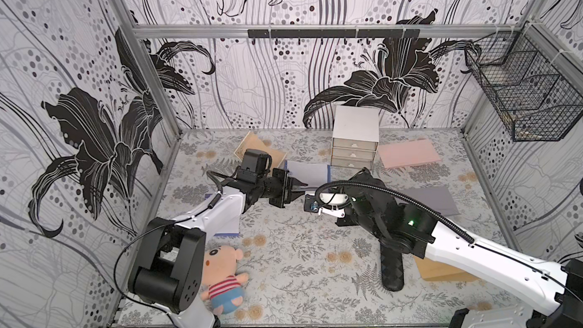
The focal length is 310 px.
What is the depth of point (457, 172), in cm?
110.4
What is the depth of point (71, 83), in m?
0.716
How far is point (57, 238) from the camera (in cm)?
69.2
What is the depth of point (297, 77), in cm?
109.1
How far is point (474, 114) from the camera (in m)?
1.187
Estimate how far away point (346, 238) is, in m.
0.943
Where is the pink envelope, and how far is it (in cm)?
(409, 152), 116.1 cm
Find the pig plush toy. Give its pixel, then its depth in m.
(223, 293), 0.782 m
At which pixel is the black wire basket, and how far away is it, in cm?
(528, 81), 91.2 cm
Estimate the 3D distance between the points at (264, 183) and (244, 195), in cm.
11.9
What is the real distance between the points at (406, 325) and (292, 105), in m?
0.813
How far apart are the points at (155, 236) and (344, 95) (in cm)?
85.6
